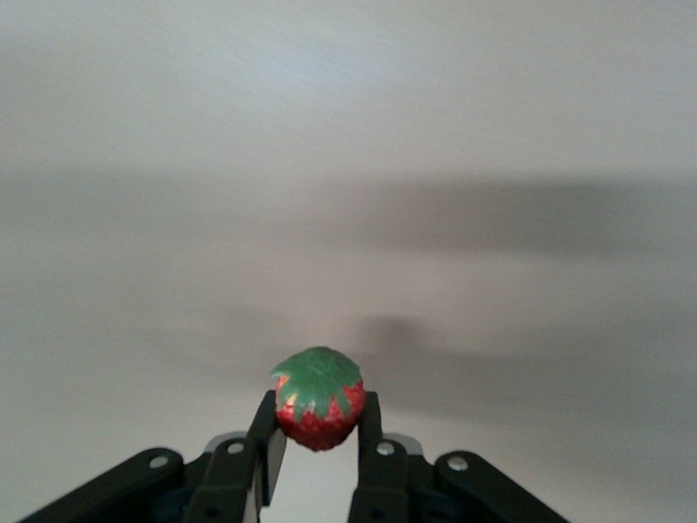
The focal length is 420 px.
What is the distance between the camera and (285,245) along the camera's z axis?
7.69 inches

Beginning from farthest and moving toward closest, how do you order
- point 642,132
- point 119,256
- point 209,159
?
point 119,256 → point 209,159 → point 642,132

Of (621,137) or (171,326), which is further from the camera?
(171,326)

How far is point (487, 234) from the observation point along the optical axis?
0.584ft

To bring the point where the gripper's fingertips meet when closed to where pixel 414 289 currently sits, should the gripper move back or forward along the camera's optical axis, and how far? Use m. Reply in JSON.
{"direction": "forward", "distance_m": 0.027}

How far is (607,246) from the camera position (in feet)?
0.561

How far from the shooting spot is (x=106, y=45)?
0.598ft

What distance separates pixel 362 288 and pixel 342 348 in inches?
1.30

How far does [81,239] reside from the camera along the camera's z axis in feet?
0.701

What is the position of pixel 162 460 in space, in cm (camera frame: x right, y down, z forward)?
(-5.0, 5.2, 11.0)

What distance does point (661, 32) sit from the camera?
0.484 ft

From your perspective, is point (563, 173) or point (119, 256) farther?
point (119, 256)

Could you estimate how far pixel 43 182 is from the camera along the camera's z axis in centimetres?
20.8

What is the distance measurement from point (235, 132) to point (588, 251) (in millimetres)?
158

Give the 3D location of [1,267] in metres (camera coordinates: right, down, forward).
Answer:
(-0.191, 0.002, 0.228)

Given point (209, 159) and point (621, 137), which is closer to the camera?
point (621, 137)

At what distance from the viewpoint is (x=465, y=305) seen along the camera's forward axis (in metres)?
0.189

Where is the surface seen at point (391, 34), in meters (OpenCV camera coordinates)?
(0.016, -0.089, 0.162)

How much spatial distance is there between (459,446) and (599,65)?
17.8 cm

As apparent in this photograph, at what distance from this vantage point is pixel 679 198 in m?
0.162

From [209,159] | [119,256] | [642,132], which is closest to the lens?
[642,132]

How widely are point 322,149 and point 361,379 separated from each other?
0.315 feet

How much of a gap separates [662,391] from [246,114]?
0.718ft

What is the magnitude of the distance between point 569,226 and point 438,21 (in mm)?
96

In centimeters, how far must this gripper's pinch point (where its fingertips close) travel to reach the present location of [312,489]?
9.8

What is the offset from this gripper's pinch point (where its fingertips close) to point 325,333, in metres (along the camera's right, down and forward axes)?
(-0.002, -0.025, 0.041)

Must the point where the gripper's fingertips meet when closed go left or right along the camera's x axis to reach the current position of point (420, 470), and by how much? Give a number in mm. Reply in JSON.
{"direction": "right", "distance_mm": 30}
